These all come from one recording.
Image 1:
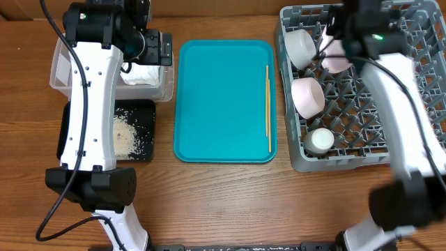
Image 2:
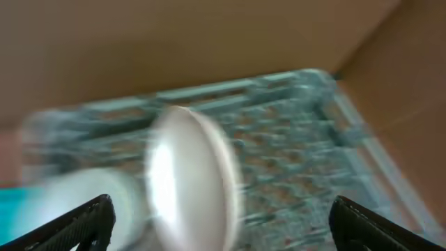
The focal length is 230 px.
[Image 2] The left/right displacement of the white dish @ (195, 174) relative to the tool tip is 0.034 m to the left.
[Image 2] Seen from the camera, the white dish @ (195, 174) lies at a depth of 0.290 m.
